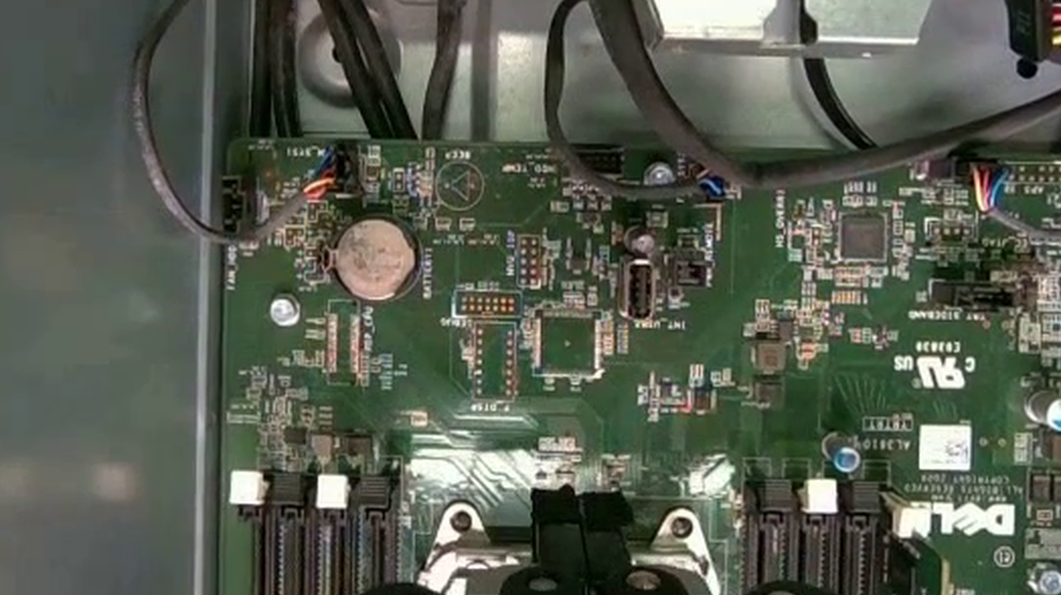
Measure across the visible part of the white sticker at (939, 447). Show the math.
True size: about 1.3 cm
Endpoints: (920, 447), (970, 447)
Apparent size = 970 - 920 = 50 px
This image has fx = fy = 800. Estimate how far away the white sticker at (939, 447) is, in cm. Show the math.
Distance = focal length * true size / apparent size = 800 * 1.3 / 50 = 20.8 cm
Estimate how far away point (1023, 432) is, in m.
0.201
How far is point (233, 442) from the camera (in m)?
0.205
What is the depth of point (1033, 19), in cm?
16.4
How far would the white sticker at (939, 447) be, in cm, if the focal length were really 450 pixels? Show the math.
Distance = focal length * true size / apparent size = 450 * 1.3 / 50 = 11.7 cm
